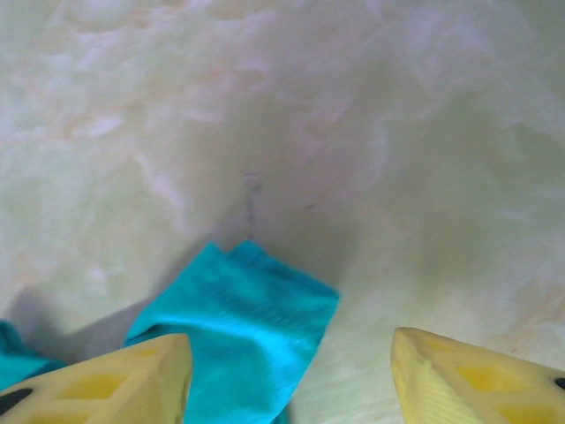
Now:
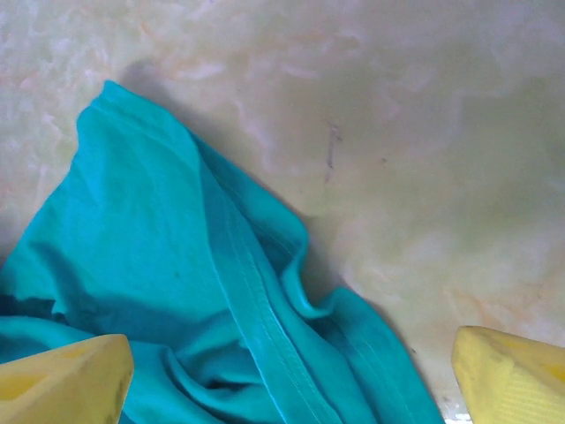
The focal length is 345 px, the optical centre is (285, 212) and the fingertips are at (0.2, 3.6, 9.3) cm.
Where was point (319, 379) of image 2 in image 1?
out of view
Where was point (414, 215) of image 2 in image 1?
[355, 268]
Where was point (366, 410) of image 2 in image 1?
out of view
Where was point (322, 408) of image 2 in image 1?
out of view
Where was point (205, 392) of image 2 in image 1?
out of view
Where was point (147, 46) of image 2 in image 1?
[36, 105]
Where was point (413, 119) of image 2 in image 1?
[336, 155]
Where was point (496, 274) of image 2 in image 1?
[460, 330]
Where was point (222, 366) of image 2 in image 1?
out of view
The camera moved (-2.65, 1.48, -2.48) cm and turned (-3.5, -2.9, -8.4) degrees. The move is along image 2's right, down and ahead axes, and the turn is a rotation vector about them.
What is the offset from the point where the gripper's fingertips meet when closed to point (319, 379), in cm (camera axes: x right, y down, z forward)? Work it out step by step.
In image 1: out of view, so can't triangulate
Depth ≈ 14.0 cm
Right of the camera = (x − centre x) × depth ÷ focal length = (319 − 285) × 14.0 ÷ 345 = 1.4 cm
Down from the camera = (y − centre y) × depth ÷ focal length = (379 − 212) × 14.0 ÷ 345 = 6.8 cm
Offset = (right, down, depth) − fingertips = (1.4, 6.8, 14.0) − (0.2, 3.6, 9.3) = (1.2, 3.2, 4.7) cm
Would the fingertips close on that exact spot? no
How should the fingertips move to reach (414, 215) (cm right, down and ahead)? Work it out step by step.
In image 1: (355, 268)
Lens distortion: small
With the camera's turn undone = (355, 268) rotated by (3.5, 2.9, 8.4) degrees = (365, 258)
Shift in x = 365 − 414 = -49 px
Pixels from centre = 365 − 285 = 80 px
Depth = (focal length × move right − pixels from centre × move ahead) ÷ shift = (345 × (-2.65) − 80 × (-2.48)) ÷ (-49) = (-914.25 − (-198.4)) ÷ (-49) = -715.85 ÷ (-49) = 14.6 cm
Right of the camera = (x − centre x) × depth ÷ focal length = (414 − 285) × 14.6 ÷ 345 = 5.5 cm
Down from the camera = (y − centre y) × depth ÷ focal length = (215 − 212) × 14.6 ÷ 345 = 0.1 cm
Offset = (right, down, depth) − fingertips = (5.5, 0.1, 14.6) − (0.2, 3.6, 9.3) = (5.3, -3.5, 5.3) cm
Would the fingertips close on that exact spot? no
